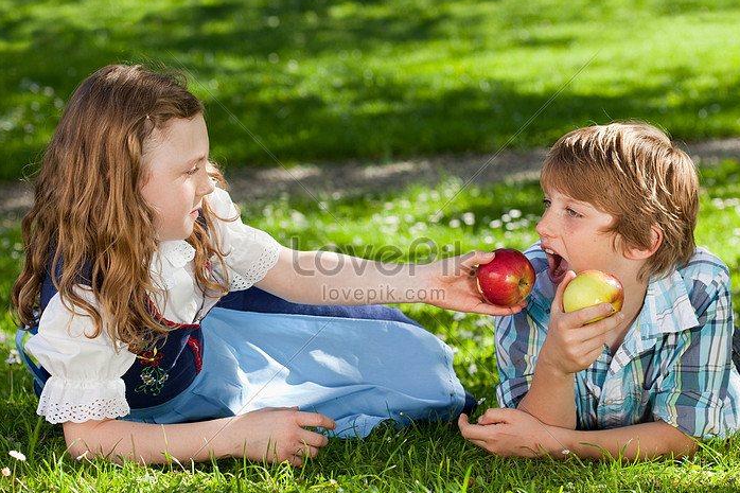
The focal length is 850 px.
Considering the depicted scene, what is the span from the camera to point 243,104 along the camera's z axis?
9.55 metres

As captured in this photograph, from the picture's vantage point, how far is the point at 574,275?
2878mm

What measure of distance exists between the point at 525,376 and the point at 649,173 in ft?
2.79

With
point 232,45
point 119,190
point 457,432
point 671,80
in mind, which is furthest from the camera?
point 232,45

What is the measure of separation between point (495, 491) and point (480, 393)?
949mm

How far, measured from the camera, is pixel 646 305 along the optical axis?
115 inches

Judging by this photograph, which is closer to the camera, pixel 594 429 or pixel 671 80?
pixel 594 429

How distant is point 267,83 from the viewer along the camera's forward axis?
33.6 feet

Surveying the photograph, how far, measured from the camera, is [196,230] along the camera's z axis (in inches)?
122

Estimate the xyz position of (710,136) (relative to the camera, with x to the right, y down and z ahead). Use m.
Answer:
(3.25, -1.05, 8.12)

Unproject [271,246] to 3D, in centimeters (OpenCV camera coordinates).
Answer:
(-38, 0, 335)

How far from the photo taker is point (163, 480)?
8.76 ft

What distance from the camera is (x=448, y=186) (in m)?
6.88

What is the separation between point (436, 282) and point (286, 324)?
0.69m

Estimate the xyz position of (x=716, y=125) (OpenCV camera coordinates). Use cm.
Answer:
(331, -116, 814)

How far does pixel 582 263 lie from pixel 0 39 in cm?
1156

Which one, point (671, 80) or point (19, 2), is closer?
point (671, 80)

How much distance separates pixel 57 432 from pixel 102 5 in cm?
1228

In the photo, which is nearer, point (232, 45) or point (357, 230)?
point (357, 230)

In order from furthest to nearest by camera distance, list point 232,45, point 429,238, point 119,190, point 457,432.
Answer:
point 232,45 > point 429,238 > point 457,432 > point 119,190

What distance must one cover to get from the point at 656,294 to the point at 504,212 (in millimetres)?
3130

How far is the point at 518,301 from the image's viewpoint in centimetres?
303

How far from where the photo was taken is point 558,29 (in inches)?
536
